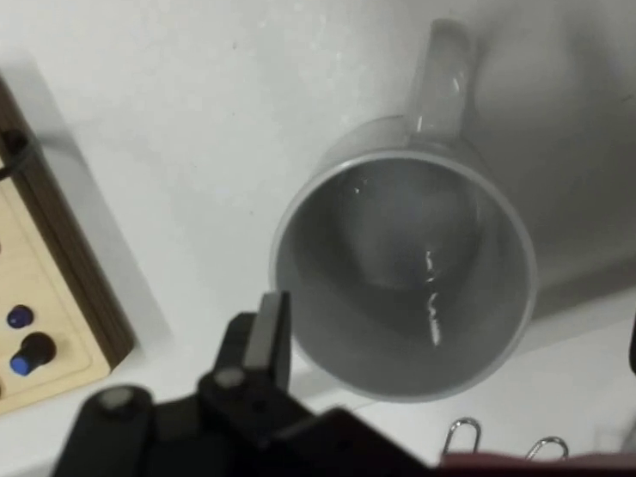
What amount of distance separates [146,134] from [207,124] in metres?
0.029

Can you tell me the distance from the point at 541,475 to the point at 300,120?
20.6cm

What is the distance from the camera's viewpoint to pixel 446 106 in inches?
7.94

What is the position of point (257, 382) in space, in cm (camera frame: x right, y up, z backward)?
(-1.1, -2.6, -11.5)

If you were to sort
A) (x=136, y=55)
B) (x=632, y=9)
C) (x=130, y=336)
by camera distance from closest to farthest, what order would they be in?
(x=632, y=9)
(x=136, y=55)
(x=130, y=336)

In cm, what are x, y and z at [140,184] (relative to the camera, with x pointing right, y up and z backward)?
(-8.2, 2.5, -29.4)

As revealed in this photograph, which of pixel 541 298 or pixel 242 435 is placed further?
pixel 541 298

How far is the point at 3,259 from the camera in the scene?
0.933 ft

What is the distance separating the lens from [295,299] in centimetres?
21.5

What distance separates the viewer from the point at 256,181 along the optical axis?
286 mm

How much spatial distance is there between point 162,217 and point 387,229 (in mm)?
105

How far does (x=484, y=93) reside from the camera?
0.859 feet

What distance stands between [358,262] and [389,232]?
0.065 ft

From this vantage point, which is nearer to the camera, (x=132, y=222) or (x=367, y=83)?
(x=367, y=83)

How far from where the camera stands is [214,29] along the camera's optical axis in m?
0.270

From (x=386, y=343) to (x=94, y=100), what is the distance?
0.553ft

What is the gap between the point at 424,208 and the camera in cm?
27.8

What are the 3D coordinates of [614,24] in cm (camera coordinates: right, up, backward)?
(11.8, 8.5, -24.8)

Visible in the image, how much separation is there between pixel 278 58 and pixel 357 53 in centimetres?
3.4

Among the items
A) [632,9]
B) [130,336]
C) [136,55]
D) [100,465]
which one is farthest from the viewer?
[130,336]

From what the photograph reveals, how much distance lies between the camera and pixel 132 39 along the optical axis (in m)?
0.276

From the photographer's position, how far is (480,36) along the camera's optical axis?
0.256m

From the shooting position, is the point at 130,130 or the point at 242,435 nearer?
the point at 242,435
